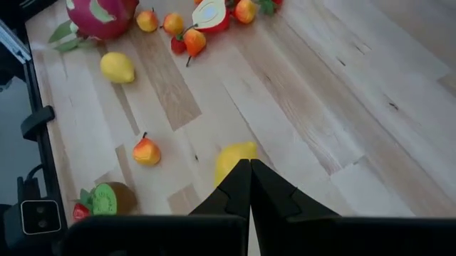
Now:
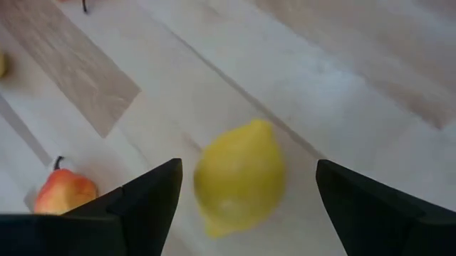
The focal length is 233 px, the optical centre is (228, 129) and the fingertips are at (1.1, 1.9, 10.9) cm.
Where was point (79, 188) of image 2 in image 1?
[155, 151]
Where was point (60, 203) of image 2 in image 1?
[146, 154]
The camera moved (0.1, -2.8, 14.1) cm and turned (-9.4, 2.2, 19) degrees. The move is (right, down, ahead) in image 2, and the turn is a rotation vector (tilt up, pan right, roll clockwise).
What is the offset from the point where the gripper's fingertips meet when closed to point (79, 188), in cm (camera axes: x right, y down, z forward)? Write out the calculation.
Match in image 1: (155, 151)
Lens distortion: small
Corrected for the turn = (155, 151) rotated by (9.4, -2.2, -19) degrees = (151, 138)
Parallax in x = 151 - 79 = 72 px
Pixels from centre = 151 - 228 = -77 px
Depth = (focal length · move right - pixels from centre · move ahead) / parallax = (233 · 0.1 - (-77) · 14.1) / 72 = (23.3 - (-1085.7)) / 72 = 1109 / 72 = 15.4 cm
Right of the camera ≈ -10.0 cm
Down from the camera ≈ 4.0 cm
Offset = (right, down, depth) - fingertips = (-10.0, 4.0, 15.4) - (1.1, 1.9, 10.9) = (-11.1, 2.1, 4.5) cm
Between the fingers? no
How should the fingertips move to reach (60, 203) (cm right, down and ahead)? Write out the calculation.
Match in image 1: (146, 154)
Lens distortion: small
Corrected for the turn = (146, 154) rotated by (9.4, -2.2, -19) degrees = (144, 143)
Parallax in x = 144 - 60 = 84 px
Pixels from centre = 144 - 228 = -84 px
Depth = (focal length · move right - pixels from centre · move ahead) / parallax = (233 · 0.1 - (-84) · 14.1) / 84 = (23.3 - (-1184.4)) / 84 = 1207.7 / 84 = 14.4 cm
Right of the camera ≈ -10.5 cm
Down from the camera ≈ 4.7 cm
Offset = (right, down, depth) - fingertips = (-10.5, 4.7, 14.4) - (1.1, 1.9, 10.9) = (-11.6, 2.8, 3.5) cm
Between the fingers? no
